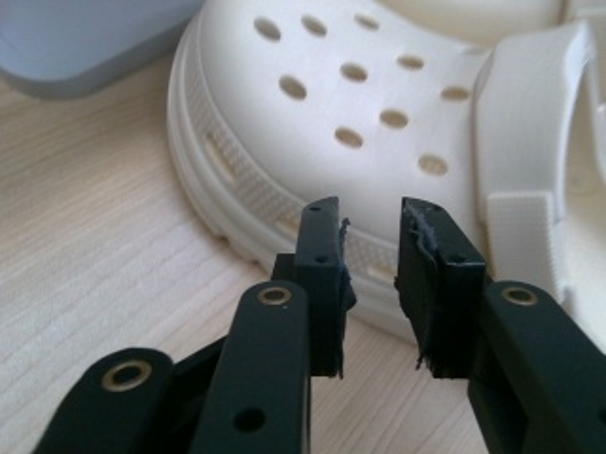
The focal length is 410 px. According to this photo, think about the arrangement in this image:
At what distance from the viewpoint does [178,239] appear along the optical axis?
16.9 cm

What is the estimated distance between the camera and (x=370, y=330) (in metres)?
0.176

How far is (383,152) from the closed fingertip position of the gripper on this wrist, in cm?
4.6

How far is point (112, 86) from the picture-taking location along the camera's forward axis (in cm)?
18.5

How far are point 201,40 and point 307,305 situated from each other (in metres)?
0.122

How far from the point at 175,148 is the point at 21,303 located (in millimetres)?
77

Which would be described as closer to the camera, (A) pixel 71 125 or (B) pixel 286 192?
(B) pixel 286 192

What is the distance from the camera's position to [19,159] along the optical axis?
164 mm

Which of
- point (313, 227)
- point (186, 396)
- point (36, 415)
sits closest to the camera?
point (186, 396)

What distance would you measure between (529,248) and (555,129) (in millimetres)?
40

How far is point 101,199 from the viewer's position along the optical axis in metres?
0.167

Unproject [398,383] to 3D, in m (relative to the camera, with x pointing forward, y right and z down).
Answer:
(0.171, 0.041, 0.066)

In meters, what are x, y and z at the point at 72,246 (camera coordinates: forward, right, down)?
(0.158, -0.085, 0.007)

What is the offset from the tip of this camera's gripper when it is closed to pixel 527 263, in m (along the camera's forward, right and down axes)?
(0.011, 0.052, 0.009)

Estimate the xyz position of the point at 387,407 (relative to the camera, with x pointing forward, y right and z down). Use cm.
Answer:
(16.6, 3.5, 7.4)

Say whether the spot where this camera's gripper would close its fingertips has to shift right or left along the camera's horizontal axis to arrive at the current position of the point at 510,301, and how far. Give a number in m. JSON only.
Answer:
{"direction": "right", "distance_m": 0.019}

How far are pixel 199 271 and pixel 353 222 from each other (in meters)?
0.069

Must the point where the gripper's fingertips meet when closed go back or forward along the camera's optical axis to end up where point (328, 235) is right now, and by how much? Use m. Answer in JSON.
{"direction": "back", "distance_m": 0.021}

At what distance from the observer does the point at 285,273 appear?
0.089 meters

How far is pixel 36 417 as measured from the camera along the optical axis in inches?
5.39

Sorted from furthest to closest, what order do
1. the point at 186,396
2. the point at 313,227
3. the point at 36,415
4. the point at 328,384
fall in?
1. the point at 328,384
2. the point at 36,415
3. the point at 313,227
4. the point at 186,396

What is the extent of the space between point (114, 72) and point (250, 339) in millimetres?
164

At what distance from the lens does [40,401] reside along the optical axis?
5.46 inches

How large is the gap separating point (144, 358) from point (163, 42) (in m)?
0.172

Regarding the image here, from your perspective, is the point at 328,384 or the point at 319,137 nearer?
the point at 319,137

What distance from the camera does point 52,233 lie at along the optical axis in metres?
0.158
